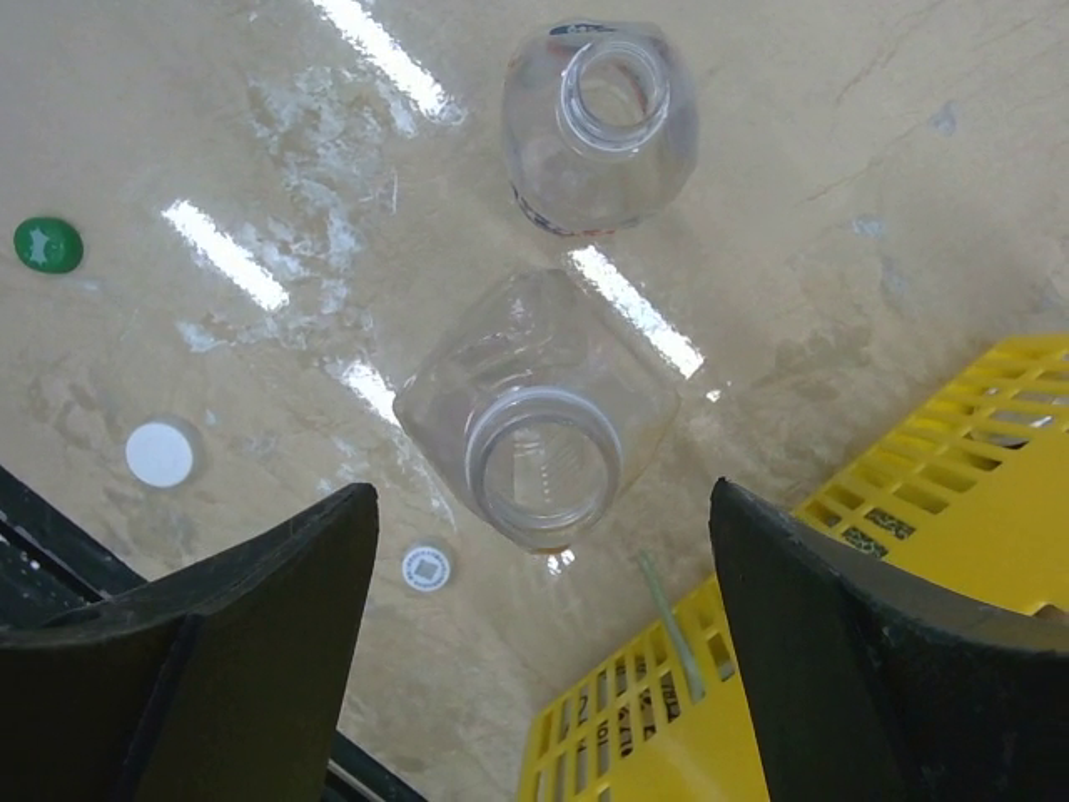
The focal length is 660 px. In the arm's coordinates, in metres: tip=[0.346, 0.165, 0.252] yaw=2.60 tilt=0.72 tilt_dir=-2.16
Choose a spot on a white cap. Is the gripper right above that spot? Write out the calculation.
White cap: pixel (425, 567)
Spot straight below the gripper: (526, 376)
Offset right in the picture ~ -0.062 m
Offset up in the picture ~ -0.118 m
Picture right, in the arm's axes = (cos(yaw), sin(yaw)) = (cos(2.60), sin(2.60)) = (-0.857, 0.516)
Picture up, in the arm's axes = (-sin(yaw), cos(yaw)) = (-0.516, -0.857)
Move = offset right * picture right + offset up * picture up = -0.062 * (-0.857, 0.516) + (-0.118) * (-0.516, -0.857) = (0.114, 0.069) m
Target = tip + move = (0.346, 0.165) + (0.114, 0.069) = (0.460, 0.234) m
Length of the move = sqrt(0.114**2 + 0.069**2) = 0.133 m
Lined up (within 0.02 m)? 0.133 >= 0.02, so no
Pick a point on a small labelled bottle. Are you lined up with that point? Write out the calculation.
Small labelled bottle: pixel (598, 126)
Spot straight below the gripper: (526, 376)
Offset right in the picture ~ 0.018 m
Offset up in the picture ~ 0.091 m
Picture right, in the arm's axes = (cos(yaw), sin(yaw)) = (cos(2.60), sin(2.60)) = (-0.857, 0.516)
Picture up, in the arm's axes = (-sin(yaw), cos(yaw)) = (-0.516, -0.857)
Move = offset right * picture right + offset up * picture up = 0.018 * (-0.857, 0.516) + 0.091 * (-0.516, -0.857) = (-0.062, -0.069) m
Target = tip + move = (0.346, 0.165) + (-0.062, -0.069) = (0.284, 0.096) m
Length of the move = sqrt((-0.062)**2 + (-0.069)**2) = 0.093 m
Lined up (within 0.02 m)? 0.093 >= 0.02, so no
